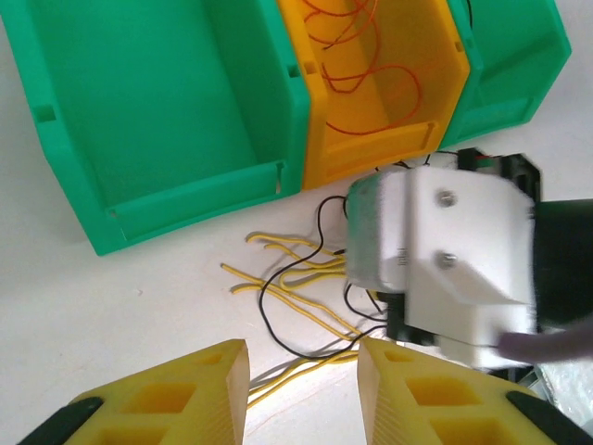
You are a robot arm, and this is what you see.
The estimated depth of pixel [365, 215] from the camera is 4.9 inches.
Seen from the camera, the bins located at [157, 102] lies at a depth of 9.1 inches.
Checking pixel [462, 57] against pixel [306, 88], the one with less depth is pixel [306, 88].
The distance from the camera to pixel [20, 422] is 7.3 inches.
